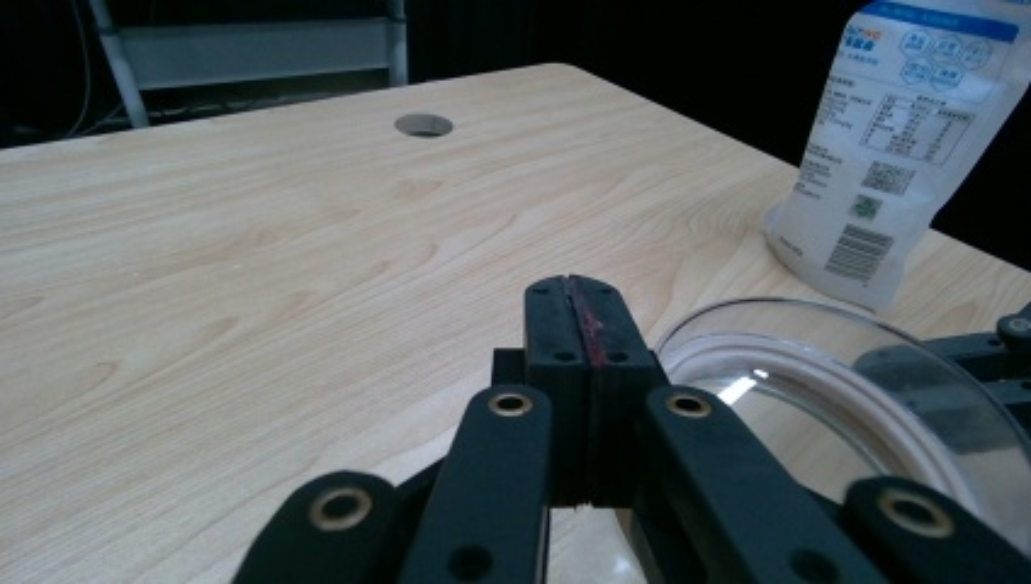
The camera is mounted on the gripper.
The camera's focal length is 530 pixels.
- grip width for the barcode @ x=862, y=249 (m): 0.025
